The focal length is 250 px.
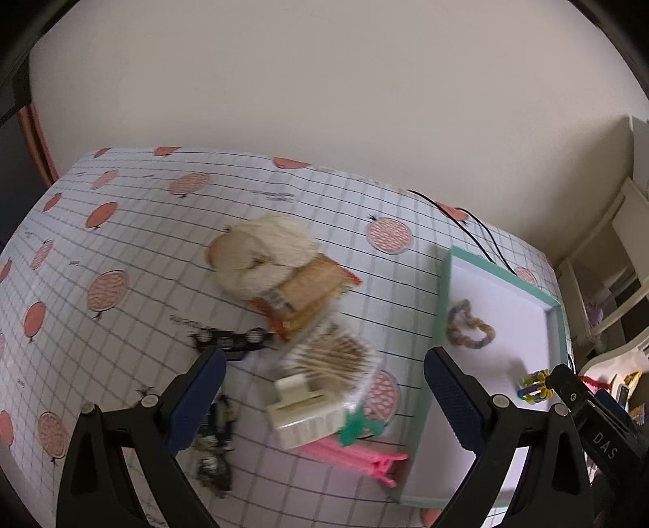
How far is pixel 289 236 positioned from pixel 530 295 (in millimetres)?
354

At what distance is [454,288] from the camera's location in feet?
0.93

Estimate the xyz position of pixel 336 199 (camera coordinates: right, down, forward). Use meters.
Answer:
(0.019, -0.117, 0.353)

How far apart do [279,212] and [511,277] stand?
338 mm

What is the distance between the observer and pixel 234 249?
0.25 metres

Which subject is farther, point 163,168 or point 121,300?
point 163,168

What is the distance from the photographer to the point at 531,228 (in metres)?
0.38

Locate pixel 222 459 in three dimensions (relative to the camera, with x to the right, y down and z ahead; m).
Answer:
(-0.085, 0.151, 0.156)

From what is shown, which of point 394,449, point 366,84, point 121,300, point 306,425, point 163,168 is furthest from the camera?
point 163,168

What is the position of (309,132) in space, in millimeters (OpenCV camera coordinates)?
(-24, -261, 388)

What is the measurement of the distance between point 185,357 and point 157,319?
0.186ft

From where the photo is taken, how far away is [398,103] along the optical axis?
30.9cm

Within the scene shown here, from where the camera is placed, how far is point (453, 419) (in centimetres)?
7.3

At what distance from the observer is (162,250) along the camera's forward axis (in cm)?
26.7

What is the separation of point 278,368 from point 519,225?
52.2 cm

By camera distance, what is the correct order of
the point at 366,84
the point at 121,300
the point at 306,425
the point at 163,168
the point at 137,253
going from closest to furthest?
the point at 306,425, the point at 121,300, the point at 137,253, the point at 366,84, the point at 163,168

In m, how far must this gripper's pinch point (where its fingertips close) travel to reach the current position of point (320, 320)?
0.09

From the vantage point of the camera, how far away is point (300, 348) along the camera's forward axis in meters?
0.20

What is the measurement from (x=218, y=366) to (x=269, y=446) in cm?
12.8

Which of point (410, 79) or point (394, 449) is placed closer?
point (394, 449)

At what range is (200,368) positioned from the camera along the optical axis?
83mm

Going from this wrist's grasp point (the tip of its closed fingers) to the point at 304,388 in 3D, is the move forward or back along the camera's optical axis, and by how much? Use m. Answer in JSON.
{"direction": "forward", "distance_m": 0.051}

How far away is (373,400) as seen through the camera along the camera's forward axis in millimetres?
205

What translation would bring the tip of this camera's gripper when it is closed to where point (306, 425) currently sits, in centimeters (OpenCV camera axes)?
(-1.1, 6.7, 2.1)

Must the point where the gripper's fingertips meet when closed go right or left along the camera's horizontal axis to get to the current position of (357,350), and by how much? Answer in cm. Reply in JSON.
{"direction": "right", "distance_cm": 2.8}

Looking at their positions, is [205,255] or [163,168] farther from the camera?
[163,168]

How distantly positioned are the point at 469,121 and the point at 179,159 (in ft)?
1.72
